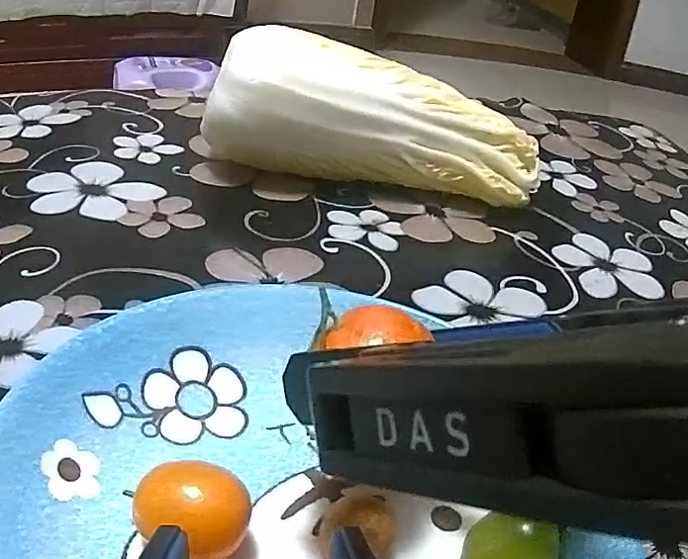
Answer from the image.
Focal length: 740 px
The z-distance from the camera to the surface at (640, 198) is 52.2 cm.
Ranking the surface at (564, 9) and the surface at (653, 404) by depth, the farther comes out as the surface at (564, 9).
The Euclidean distance from the surface at (640, 198) to the surface at (664, 552) measures 33.1 cm.
As the crow flies, the surface at (564, 9) to the surface at (653, 404) is 327.6 cm.
The surface at (228, 386) has a depth from the camera of 27.2 cm.
